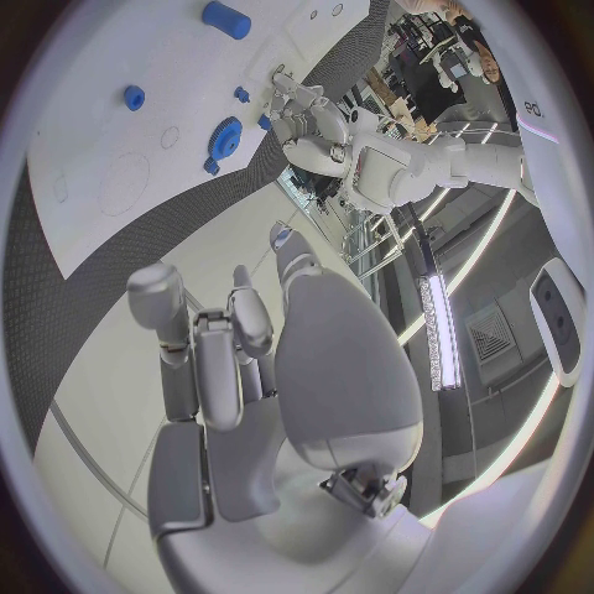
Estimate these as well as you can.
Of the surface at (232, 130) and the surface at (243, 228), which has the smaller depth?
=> surface at (232, 130)
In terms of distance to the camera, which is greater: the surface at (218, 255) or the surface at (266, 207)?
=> surface at (266, 207)
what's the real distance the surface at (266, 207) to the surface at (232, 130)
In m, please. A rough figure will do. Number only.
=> 1.2
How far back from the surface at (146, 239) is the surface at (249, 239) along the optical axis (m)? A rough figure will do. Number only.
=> 1.1
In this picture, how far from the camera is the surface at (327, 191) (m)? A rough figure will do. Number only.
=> 2.1
